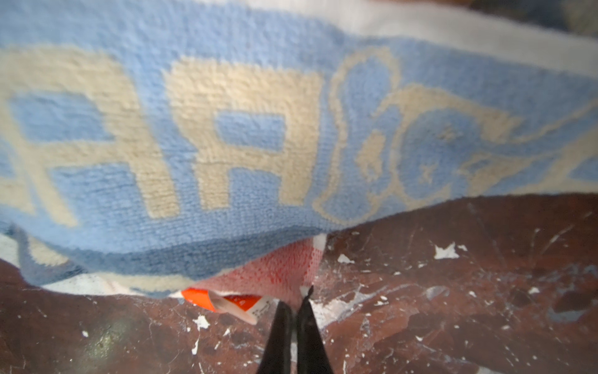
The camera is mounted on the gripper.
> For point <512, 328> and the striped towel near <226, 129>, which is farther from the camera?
point <512, 328>
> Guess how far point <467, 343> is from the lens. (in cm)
12.2 cm
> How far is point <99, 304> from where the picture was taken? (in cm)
13.1 cm
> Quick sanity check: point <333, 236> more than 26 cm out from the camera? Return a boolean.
false
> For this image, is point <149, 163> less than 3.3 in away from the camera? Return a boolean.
true
